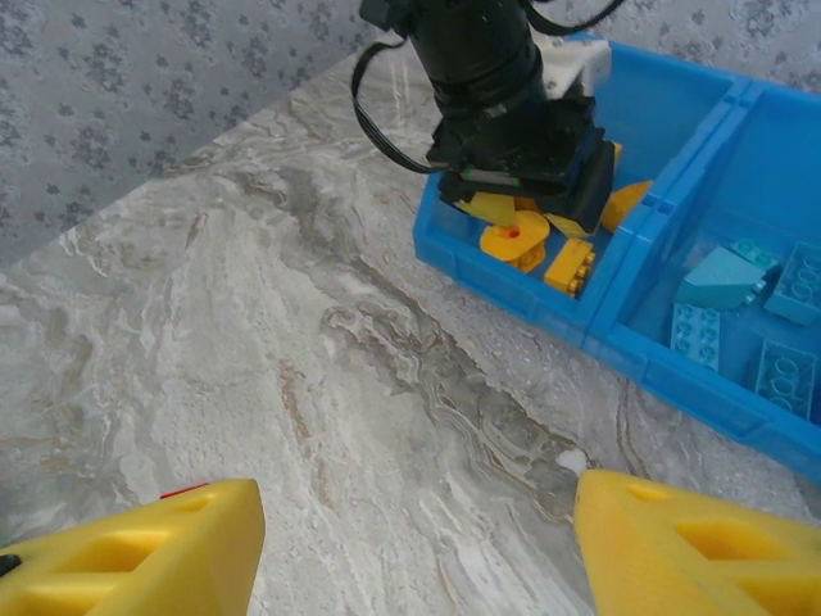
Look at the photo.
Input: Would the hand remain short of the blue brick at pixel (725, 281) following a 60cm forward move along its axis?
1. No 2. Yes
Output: 1. No
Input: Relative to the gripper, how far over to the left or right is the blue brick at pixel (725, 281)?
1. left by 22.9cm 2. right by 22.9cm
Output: 2. right by 22.9cm
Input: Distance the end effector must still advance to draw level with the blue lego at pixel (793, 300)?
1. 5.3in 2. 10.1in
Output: 2. 10.1in
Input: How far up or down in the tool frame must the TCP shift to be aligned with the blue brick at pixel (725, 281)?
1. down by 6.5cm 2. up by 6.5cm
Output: 1. down by 6.5cm
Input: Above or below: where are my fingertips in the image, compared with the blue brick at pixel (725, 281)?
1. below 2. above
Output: 1. below
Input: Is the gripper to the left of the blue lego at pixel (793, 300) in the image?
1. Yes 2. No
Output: 1. Yes
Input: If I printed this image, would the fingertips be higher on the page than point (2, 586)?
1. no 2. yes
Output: 2. yes
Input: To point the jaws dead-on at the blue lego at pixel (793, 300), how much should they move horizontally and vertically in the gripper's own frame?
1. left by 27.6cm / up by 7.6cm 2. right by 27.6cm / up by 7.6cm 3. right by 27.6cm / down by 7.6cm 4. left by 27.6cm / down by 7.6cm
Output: 3. right by 27.6cm / down by 7.6cm
